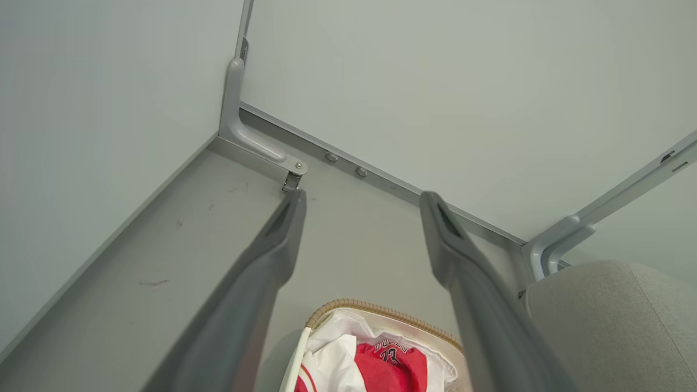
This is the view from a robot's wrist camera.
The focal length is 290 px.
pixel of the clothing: (383, 375)
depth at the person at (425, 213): can't see any person
